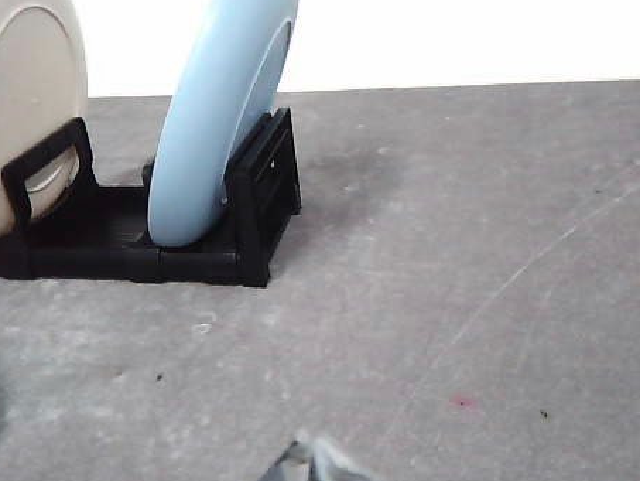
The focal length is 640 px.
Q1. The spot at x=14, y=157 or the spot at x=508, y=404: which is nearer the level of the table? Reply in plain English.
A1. It's the spot at x=508, y=404.

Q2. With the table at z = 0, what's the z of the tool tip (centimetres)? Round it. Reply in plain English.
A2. The drop is 11cm.

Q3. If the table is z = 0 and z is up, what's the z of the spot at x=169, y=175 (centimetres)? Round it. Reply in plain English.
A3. It's 9cm up.

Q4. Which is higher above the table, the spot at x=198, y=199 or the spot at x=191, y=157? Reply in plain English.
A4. It's the spot at x=191, y=157.

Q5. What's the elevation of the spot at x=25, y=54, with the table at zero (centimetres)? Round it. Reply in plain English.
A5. Its height is 13cm.

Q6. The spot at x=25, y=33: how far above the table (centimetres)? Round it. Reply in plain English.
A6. Its height is 14cm.

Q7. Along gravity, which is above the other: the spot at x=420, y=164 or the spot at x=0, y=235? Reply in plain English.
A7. It's the spot at x=0, y=235.

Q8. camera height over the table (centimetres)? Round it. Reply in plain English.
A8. The camera is at 21cm.

